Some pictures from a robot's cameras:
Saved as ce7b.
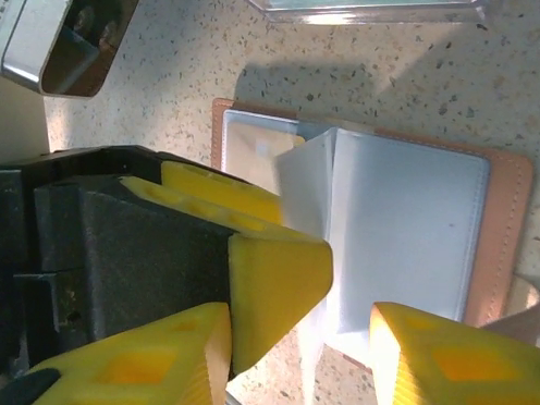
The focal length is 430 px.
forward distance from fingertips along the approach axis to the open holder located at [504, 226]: 5 centimeters
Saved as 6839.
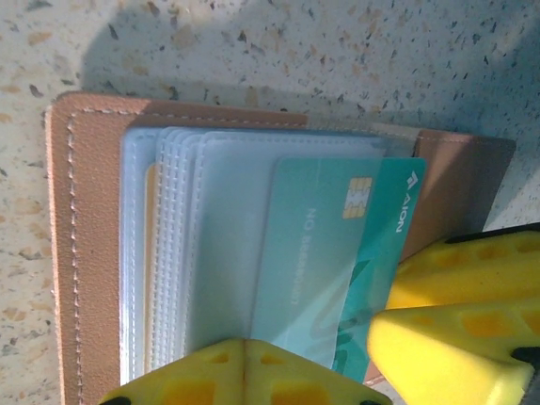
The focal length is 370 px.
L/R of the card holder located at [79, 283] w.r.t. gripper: Left
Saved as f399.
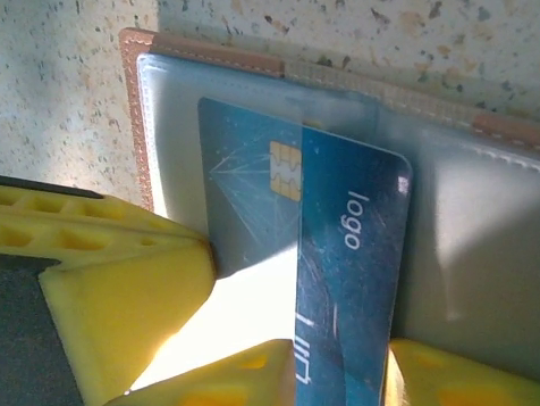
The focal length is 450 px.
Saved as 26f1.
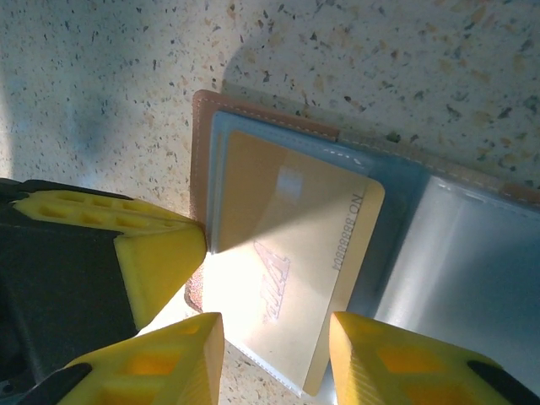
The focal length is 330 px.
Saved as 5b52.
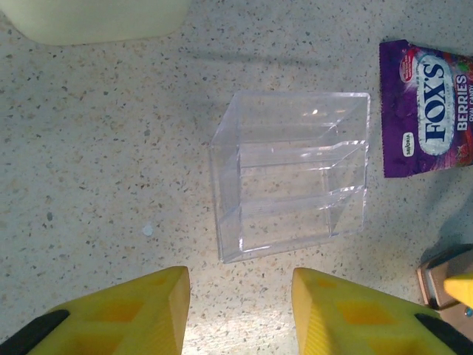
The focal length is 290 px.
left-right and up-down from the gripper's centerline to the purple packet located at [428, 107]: 18 centimeters right / 1 centimeter up
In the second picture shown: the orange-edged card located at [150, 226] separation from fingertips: 4 centimeters
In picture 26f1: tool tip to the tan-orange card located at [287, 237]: 3 centimeters
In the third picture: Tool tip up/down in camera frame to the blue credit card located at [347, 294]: Up
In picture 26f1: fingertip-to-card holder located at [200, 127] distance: 8 centimeters
